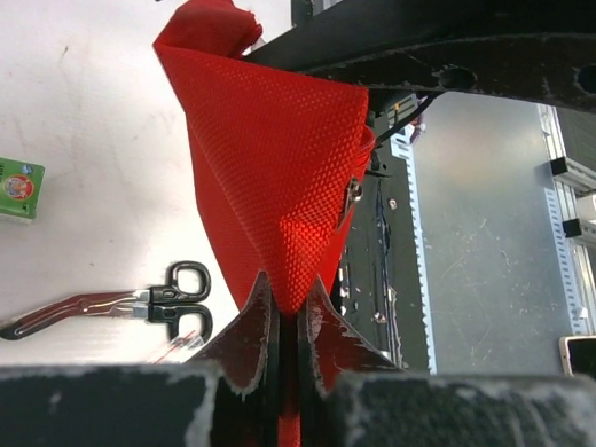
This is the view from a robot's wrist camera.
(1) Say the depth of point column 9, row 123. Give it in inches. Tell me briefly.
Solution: Point column 9, row 123 sits 11.3 inches from the camera.
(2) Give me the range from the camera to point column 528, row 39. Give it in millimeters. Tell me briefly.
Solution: Point column 528, row 39 sits 101 millimeters from the camera.
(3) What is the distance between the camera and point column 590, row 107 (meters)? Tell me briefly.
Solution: The z-distance from the camera to point column 590, row 107 is 0.105 meters.
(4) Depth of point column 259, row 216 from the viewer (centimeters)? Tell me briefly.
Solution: Point column 259, row 216 appears at a camera distance of 9.9 centimeters.
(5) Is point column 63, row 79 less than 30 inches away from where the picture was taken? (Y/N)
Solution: Y
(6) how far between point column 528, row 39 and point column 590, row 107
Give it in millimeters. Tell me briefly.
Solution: As the crow flies, point column 528, row 39 to point column 590, row 107 is 22 millimeters.
